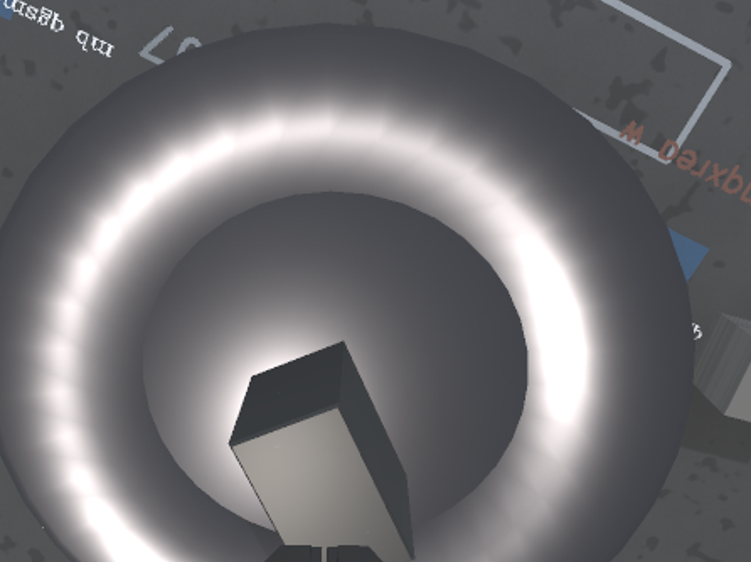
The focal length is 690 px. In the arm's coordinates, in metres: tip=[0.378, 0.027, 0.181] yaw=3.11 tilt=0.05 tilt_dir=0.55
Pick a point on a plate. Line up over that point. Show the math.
Plate: at (312, 244)
Spot straight below the gripper: (345, 293)
Error right in the picture ≈ -0.011 m
Error up in the picture ≈ 0.016 m
Picture right, in the arm's axes = (cos(yaw), sin(yaw)) = (cos(3.11), sin(3.11)) = (-1.000, 0.032)
Picture up, in the arm's axes = (-sin(yaw), cos(yaw)) = (-0.032, -1.000)
Move = error right × picture right + error up × picture up = -0.011 × (-1.000, 0.032) + 0.016 × (-0.032, -1.000) = (0.010, -0.016) m
New position = tip + move = (0.378, 0.027) + (0.010, -0.016) = (0.388, 0.011) m
Length of the move = √(0.010² + (-0.016)²) = 0.019 m
Lined up before the move (within 0.02 m)? 0.019 < 0.02, so yes
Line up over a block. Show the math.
Block: at (324, 458)
Spot straight below the gripper: (345, 293)
Error right in the picture ≈ -0.004 m
Error up in the picture ≈ -0.033 m
Picture right, in the arm's axes = (cos(yaw), sin(yaw)) = (cos(3.11), sin(3.11)) = (-1.000, 0.032)
Picture up, in the arm's axes = (-sin(yaw), cos(yaw)) = (-0.032, -1.000)
Move = error right × picture right + error up × picture up = -0.004 × (-1.000, 0.032) + (-0.033) × (-0.032, -1.000) = (0.005, 0.033) m
New position = tip + move = (0.378, 0.027) + (0.005, 0.033) = (0.383, 0.060) m
Length of the move = √(0.005² + 0.033²) = 0.033 m
Lined up before the move (within 0.02 m)? 0.033 ≥ 0.02, so no
